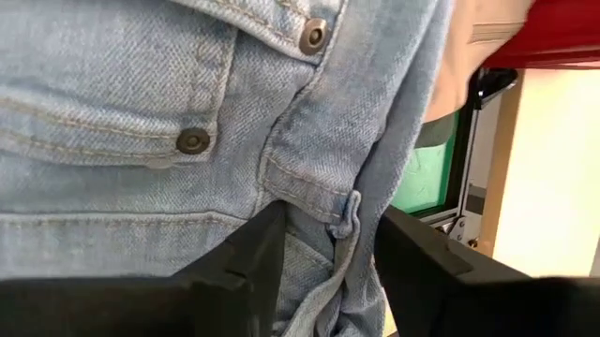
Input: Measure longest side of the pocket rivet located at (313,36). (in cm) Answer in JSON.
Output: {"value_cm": 1.2}
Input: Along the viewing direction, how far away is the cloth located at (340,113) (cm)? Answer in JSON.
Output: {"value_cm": 10.1}
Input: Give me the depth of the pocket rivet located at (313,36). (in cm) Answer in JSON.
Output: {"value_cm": 9.8}
